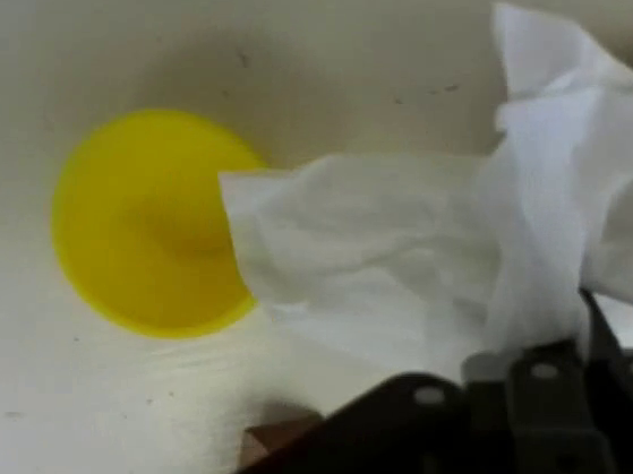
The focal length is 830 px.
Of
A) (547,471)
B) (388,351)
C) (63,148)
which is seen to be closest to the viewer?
(547,471)

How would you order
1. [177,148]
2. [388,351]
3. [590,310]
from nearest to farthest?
[590,310]
[388,351]
[177,148]

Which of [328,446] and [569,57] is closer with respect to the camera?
[328,446]

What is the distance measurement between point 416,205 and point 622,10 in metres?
0.110

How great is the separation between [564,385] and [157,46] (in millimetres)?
165

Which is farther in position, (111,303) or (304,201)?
(111,303)

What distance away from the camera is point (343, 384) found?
261 millimetres

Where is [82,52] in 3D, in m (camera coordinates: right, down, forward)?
(-0.066, -0.053, 0.245)

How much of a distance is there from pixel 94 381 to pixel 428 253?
0.493 ft

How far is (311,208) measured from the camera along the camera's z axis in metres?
0.166

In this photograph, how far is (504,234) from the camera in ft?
0.478

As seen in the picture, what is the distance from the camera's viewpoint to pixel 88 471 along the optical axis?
27.8 centimetres

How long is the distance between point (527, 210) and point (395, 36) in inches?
4.18

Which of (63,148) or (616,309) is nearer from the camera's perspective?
(616,309)

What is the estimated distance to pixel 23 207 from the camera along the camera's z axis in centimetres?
25.8

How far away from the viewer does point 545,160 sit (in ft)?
0.472

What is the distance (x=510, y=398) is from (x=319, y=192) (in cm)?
6.3

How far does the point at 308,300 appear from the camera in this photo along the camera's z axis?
0.166 metres

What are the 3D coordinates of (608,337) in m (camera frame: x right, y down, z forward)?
(0.049, 0.017, 0.136)

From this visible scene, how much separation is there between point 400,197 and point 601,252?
0.129ft

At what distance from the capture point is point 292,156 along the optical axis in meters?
0.245

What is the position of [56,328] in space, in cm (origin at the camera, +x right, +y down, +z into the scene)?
(-7.9, 2.8, 26.7)

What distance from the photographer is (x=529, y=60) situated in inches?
5.83
